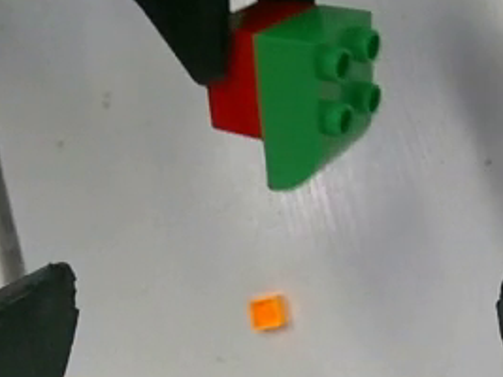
Q1. If the two were slid sideways, each keeping its distance from the camera, until they overlapped in the picture, which of the small orange lego at (268, 311) or the green lego at (319, 95) would be on top?
A1. The green lego

Q2. Seen from the reverse side of a transparent slide of this photo, which side of the green lego at (319, 95) is the red lego at (234, 95) on: left or right?
A2. Right

Q3. Suppose the green lego at (319, 95) is pushed on its right side, camera view. Does it slide toward the red lego at (234, 95)?
A3. Yes

